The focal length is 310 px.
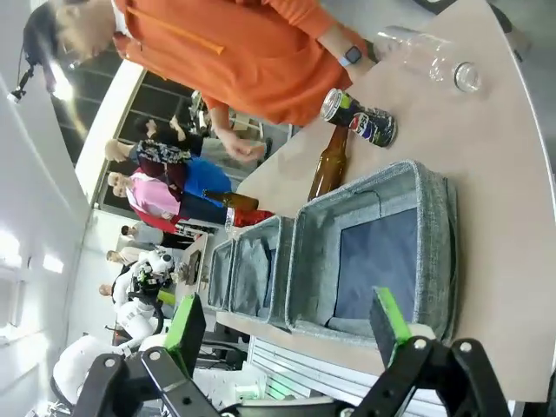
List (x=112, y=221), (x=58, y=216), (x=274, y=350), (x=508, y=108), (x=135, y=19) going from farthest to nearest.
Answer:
1. (x=112, y=221)
2. (x=58, y=216)
3. (x=274, y=350)
4. (x=135, y=19)
5. (x=508, y=108)

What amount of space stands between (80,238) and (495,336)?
597.3 cm

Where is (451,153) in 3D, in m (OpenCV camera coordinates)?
(0.240, -0.086, 0.391)

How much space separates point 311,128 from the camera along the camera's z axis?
0.84 m

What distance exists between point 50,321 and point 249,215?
4.43 m

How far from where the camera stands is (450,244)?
0.33 m

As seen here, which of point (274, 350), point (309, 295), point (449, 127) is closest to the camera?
point (449, 127)

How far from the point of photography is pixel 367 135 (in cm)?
50.6

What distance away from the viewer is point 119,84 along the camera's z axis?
4189mm

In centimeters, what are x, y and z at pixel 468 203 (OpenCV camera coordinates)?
(24.0, -1.4, 35.1)

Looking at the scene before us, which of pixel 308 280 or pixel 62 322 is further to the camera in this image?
pixel 62 322

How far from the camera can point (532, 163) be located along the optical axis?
27.2 centimetres

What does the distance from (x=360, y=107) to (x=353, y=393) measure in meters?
0.60

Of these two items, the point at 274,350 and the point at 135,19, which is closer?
the point at 135,19

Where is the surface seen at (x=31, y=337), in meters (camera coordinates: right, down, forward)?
(-3.034, 1.501, 2.802)

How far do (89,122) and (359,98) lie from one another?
185.62 inches

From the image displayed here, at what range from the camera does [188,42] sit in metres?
0.69

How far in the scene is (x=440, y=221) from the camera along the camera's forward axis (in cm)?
33.2

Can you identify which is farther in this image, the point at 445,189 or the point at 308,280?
the point at 308,280

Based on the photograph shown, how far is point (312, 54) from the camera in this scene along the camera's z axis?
727 mm

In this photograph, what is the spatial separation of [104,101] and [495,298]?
16.972 ft

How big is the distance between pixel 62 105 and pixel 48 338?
3268 mm

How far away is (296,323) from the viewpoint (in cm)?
50.8
